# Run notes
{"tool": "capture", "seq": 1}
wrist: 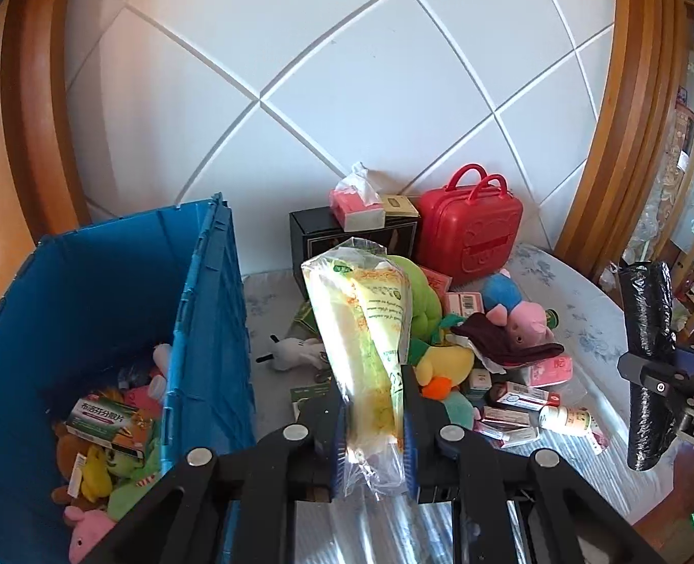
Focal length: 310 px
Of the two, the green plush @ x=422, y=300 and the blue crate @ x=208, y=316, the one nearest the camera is the blue crate.
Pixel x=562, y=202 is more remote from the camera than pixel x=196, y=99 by four hundred seventy-two millimetres.
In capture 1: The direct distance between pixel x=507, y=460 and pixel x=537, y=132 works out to one thousand sixty-three millimetres.
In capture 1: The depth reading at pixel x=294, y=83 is five hundred eighty-six millimetres.
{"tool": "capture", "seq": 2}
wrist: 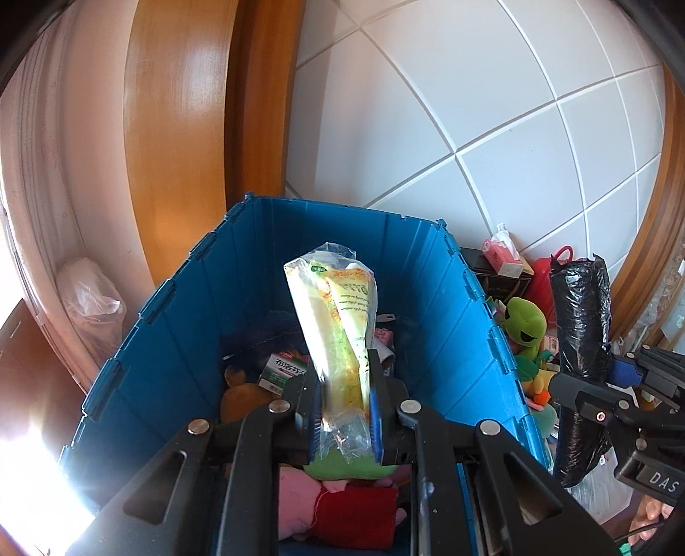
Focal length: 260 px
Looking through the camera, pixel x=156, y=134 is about four hundred thirty-one millimetres away.
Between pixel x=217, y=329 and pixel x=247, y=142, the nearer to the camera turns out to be pixel x=217, y=329.
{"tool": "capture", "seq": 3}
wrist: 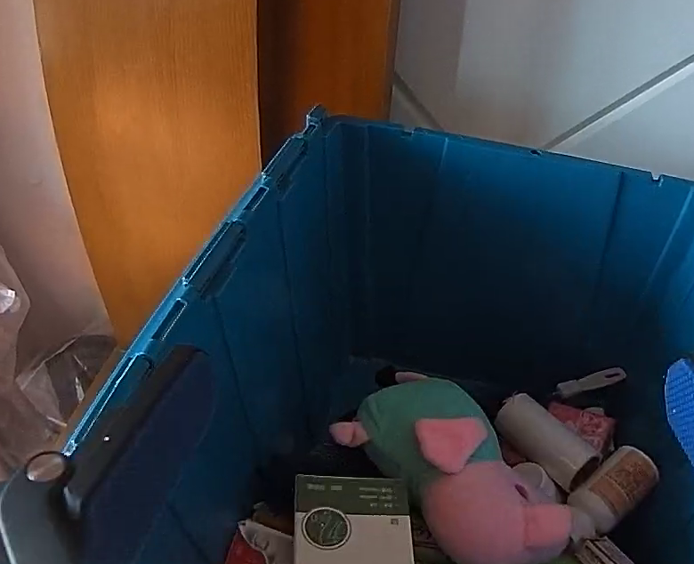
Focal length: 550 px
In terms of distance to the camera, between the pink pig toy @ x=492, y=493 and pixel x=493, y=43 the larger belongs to pixel x=493, y=43.
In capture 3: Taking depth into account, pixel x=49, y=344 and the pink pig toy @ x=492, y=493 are one thousand two hundred fifty millimetres apart.
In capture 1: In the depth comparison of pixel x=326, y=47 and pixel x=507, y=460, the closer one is pixel x=507, y=460.
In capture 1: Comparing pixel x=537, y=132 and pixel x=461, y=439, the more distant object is pixel x=537, y=132.
